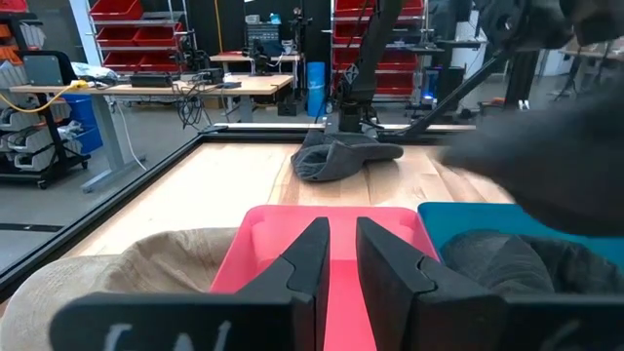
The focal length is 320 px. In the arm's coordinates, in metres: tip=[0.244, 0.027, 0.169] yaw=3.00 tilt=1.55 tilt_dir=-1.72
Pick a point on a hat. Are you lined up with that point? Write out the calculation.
Hat: pixel (170, 262)
Spot straight below the gripper: below the image
Error right in the image: about -0.163 m
Error up in the image: about 0.180 m
Image right, in the arm's axes = (cos(yaw), sin(yaw)) = (cos(3.00), sin(3.00)) = (-0.990, 0.141)
Image up, in the arm's axes = (-sin(yaw), cos(yaw)) = (-0.141, -0.990)
Move = error right * image right + error up * image up = -0.163 * (-0.990, 0.141) + 0.180 * (-0.141, -0.990) = (0.136, -0.201) m
Goal = tip + move = (0.244, 0.027) + (0.136, -0.201) = (0.380, -0.174) m
Distance to move = sqrt(0.136^2 + (-0.201)^2) = 0.243 m
Lined up (within 0.02 m)? 0.243 >= 0.02, so no
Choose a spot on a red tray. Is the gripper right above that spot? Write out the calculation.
Red tray: pixel (274, 223)
Spot straight below the gripper: below the image
Error right in the image: about -0.058 m
Error up in the image: about 0.228 m
Image right, in the arm's axes = (cos(yaw), sin(yaw)) = (cos(3.00), sin(3.00)) = (-0.990, 0.141)
Image up, in the arm's axes = (-sin(yaw), cos(yaw)) = (-0.141, -0.990)
Move = error right * image right + error up * image up = -0.058 * (-0.990, 0.141) + 0.228 * (-0.141, -0.990) = (0.025, -0.234) m
Goal = tip + move = (0.244, 0.027) + (0.025, -0.234) = (0.269, -0.207) m
Distance to move = sqrt(0.025^2 + (-0.234)^2) = 0.235 m
Lined up (within 0.02 m)? 0.235 >= 0.02, so no
